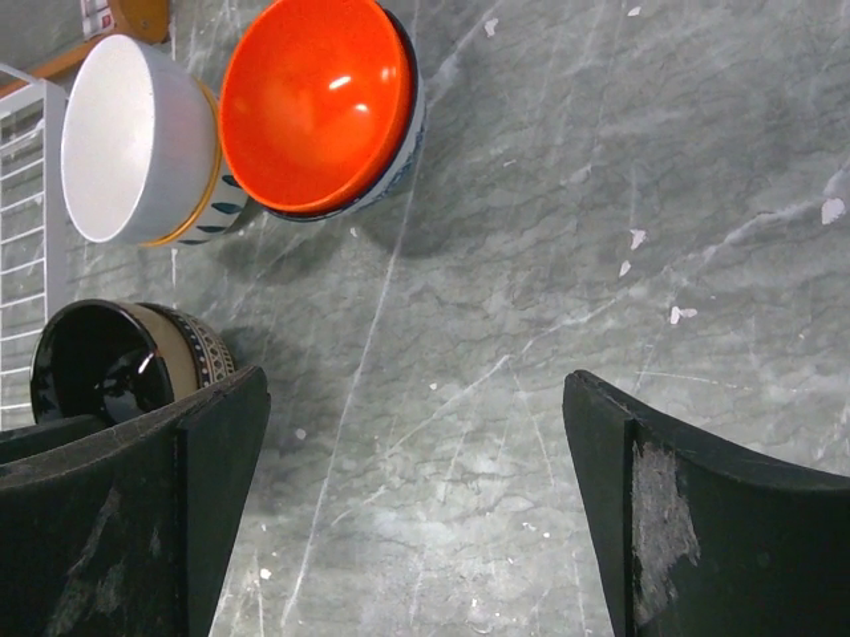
1. If the camera were level and pointing due south, would the white bowl @ (140, 136) be toward the west or east?
east
2. Rotate the picture 90 degrees anticlockwise: which edge, top or bottom, is the white bowl @ (140, 136) now closer to?
bottom
